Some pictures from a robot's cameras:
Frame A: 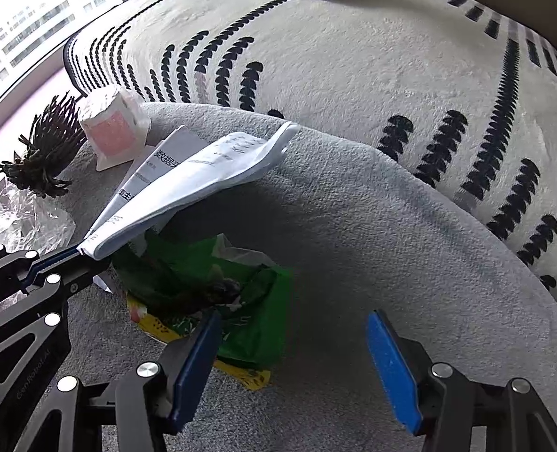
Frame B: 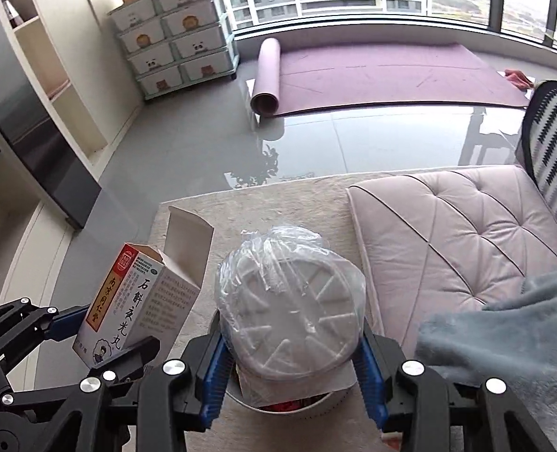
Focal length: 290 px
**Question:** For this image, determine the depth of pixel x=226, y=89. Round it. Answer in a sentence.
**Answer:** The distance from the camera to pixel x=226, y=89 is 160cm.

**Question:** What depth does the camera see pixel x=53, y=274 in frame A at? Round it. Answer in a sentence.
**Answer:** The distance from the camera to pixel x=53, y=274 in frame A comes out to 11cm.

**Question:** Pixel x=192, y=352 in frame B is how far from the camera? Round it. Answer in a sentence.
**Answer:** From where the picture was taken, pixel x=192, y=352 in frame B is about 9cm away.

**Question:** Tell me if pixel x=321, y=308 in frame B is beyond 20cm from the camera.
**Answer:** nope

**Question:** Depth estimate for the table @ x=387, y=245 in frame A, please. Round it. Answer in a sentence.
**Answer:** The image puts the table @ x=387, y=245 in frame A at a depth of 19cm.

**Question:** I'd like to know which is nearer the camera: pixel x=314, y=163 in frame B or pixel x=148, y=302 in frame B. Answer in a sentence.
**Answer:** The nearer to the camera, of pixel x=314, y=163 in frame B and pixel x=148, y=302 in frame B, is pixel x=148, y=302 in frame B.

